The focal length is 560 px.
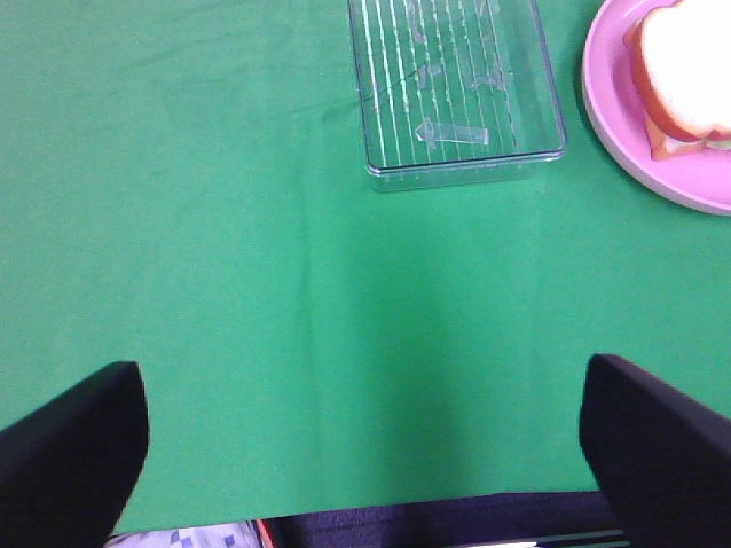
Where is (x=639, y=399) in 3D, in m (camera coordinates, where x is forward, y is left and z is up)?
(0.100, -0.048, -0.022)

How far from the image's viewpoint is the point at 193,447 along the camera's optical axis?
1.202ft

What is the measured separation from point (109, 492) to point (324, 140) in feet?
1.112

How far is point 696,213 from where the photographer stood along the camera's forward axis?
40.9 centimetres

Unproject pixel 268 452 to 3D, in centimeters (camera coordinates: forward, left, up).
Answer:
(36.7, 6.2, -11.3)

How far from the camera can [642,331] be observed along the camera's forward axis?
0.389 meters

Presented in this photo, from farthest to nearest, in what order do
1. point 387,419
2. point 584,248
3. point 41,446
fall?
point 584,248 > point 387,419 > point 41,446

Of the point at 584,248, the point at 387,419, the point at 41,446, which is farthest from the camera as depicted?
the point at 584,248

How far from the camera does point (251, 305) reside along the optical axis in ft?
1.270

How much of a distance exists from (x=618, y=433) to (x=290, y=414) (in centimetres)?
28.7

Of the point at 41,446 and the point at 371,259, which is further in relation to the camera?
the point at 371,259

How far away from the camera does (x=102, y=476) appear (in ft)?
0.337

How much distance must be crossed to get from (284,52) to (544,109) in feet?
0.657

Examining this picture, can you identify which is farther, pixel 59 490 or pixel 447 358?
pixel 447 358

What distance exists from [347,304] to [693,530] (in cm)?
30.8

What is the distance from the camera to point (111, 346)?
0.379 meters

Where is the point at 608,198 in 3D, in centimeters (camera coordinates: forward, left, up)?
(41.0, -17.6, 5.4)

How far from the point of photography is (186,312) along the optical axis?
38.5cm

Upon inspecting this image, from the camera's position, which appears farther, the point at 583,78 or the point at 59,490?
the point at 583,78

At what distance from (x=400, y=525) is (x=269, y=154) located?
264 mm

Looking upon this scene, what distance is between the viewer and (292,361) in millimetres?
379

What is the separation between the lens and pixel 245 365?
0.378m

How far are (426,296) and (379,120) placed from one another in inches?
5.35
